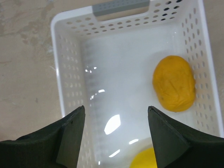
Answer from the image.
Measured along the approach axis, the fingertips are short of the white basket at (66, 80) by 8.2 cm.
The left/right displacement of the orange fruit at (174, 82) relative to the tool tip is 8.2 cm to the right.
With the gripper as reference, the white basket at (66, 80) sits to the left.
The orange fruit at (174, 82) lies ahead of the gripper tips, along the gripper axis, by 7.0 cm.
